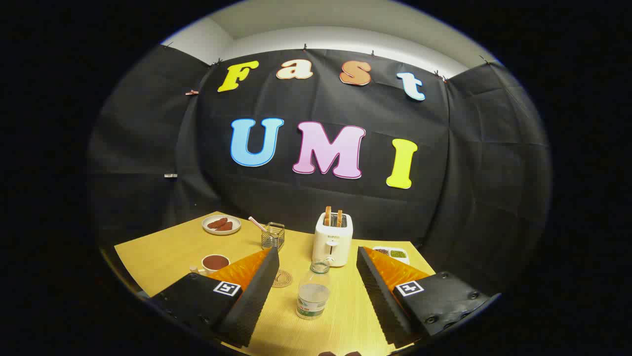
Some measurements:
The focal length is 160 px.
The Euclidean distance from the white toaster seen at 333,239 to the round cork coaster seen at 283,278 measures 0.207 meters.
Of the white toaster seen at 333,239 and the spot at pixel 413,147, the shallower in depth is the white toaster seen at 333,239.
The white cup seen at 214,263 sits 0.304 meters from the camera.
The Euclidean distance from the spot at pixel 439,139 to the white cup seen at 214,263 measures 1.243 meters.
